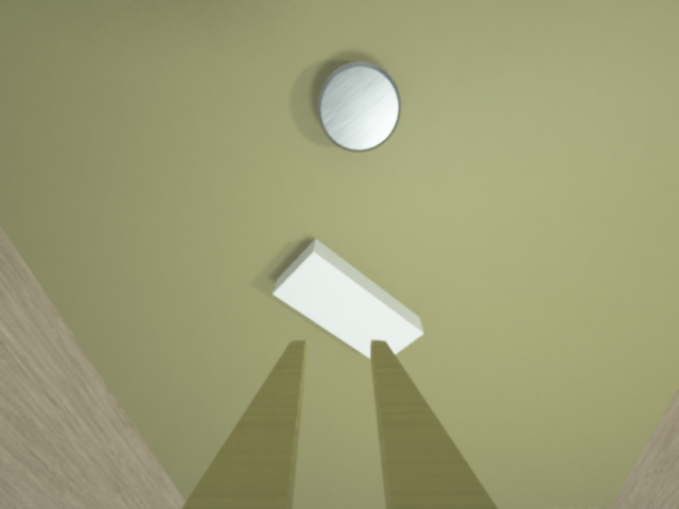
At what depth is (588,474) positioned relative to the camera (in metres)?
0.720

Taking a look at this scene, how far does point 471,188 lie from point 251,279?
320 mm

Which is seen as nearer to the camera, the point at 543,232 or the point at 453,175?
the point at 453,175

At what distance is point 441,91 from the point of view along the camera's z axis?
364mm

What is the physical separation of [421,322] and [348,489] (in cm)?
51.2

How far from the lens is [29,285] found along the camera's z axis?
1.401 metres

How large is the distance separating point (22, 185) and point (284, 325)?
38.6 cm

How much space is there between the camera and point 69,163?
0.416m

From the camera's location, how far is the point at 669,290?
0.481 metres

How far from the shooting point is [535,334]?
530 millimetres

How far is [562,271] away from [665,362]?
0.276 meters

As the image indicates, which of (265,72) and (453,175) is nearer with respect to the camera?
(265,72)

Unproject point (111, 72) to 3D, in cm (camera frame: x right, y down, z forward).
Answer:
(-24.3, -19.4, 36.4)

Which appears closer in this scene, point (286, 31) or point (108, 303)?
point (286, 31)

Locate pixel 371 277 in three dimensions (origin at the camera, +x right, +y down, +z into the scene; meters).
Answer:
(0.046, 0.032, 0.486)

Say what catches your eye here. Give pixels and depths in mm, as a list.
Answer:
- can [359, 106]: 341 mm
- box [346, 301]: 463 mm

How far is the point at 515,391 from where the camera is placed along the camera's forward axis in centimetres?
59.8

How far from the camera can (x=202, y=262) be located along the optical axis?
482mm
